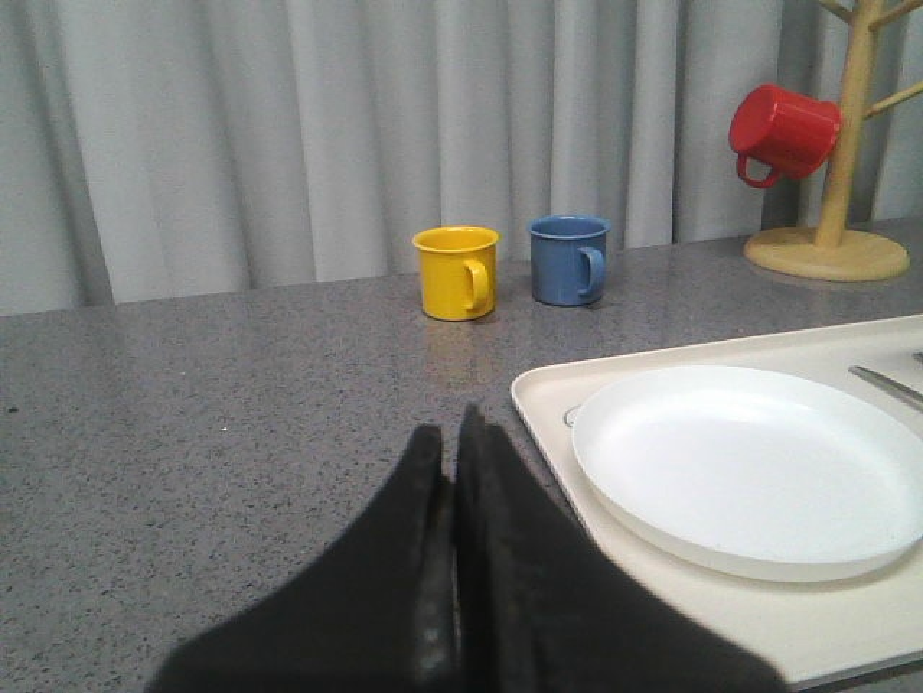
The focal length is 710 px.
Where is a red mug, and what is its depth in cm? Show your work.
Pixel: (783, 129)
Endpoints: (732, 126), (828, 155)
Apparent size = √((828 - 732)² + (155 - 126)²) = 100 px
Real size ≈ 9.7 cm
Depth = focal length · real size / apparent size = 710 · 9.7 / 100 = 68.9 cm
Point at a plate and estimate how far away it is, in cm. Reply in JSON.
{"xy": [765, 475], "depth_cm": 39.6}
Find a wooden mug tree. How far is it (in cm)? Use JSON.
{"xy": [825, 251], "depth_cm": 72.9}
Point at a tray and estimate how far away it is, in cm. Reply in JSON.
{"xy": [822, 631], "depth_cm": 29.6}
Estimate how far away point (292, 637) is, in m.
0.061
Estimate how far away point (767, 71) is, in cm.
75.9
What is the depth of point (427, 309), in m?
0.650
